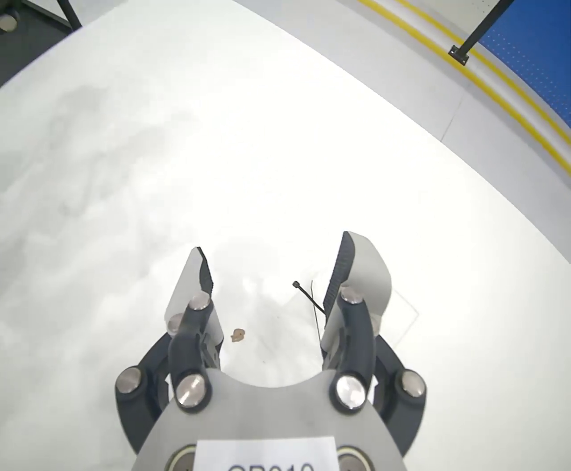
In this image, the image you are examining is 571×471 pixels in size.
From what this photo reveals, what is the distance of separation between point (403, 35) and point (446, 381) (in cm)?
168.9

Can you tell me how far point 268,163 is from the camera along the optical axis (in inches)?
10.43

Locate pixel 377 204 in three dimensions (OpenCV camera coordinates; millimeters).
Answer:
(120, -23, 268)

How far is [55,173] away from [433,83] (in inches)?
65.86

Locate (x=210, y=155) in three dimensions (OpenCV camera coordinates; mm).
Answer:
(-84, -79, 258)

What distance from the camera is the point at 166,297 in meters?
0.20

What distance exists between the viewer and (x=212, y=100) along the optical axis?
0.28 metres

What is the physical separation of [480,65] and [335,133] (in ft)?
5.88

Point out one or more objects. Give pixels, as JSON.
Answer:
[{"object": "loose tie", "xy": [308, 296]}]

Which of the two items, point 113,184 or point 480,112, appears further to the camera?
point 480,112

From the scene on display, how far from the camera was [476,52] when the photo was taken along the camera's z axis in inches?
49.62

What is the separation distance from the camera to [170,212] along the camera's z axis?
230mm

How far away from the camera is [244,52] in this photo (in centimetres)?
30.4

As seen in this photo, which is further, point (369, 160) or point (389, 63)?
point (389, 63)

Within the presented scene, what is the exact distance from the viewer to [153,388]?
6.5 centimetres

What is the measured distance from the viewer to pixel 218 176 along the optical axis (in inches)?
9.90

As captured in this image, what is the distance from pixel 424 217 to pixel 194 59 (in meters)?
0.37

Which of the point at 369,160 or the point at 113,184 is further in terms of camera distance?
the point at 369,160
